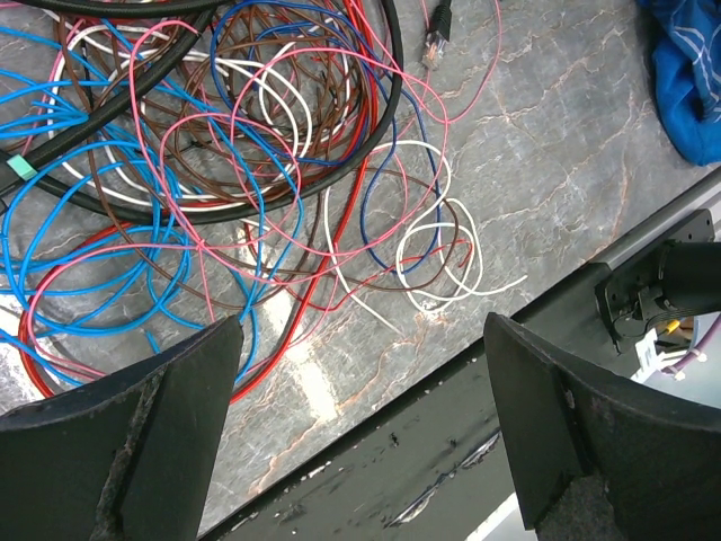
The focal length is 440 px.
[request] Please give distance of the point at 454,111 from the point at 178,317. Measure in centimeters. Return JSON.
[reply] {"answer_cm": 21.8}
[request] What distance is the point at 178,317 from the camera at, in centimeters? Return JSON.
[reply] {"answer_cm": 21.6}
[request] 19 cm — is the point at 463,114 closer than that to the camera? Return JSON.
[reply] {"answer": false}
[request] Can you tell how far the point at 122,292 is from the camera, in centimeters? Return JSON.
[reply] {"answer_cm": 19.4}
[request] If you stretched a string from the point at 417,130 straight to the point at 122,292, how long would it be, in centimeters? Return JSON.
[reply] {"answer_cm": 19.5}
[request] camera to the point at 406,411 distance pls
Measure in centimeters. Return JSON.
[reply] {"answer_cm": 28.7}
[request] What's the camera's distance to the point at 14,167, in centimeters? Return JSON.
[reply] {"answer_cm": 16.4}
